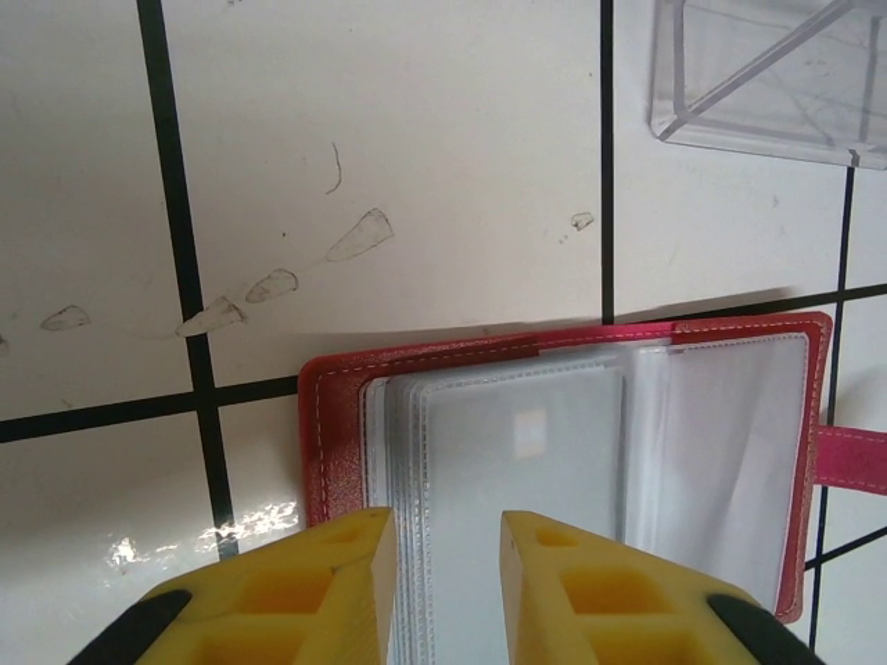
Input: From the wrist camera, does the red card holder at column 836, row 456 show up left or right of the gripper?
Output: right
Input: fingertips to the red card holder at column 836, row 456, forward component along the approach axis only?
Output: 3.0 in
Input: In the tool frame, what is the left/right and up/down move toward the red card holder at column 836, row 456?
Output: right 5.1 in, down 1.7 in
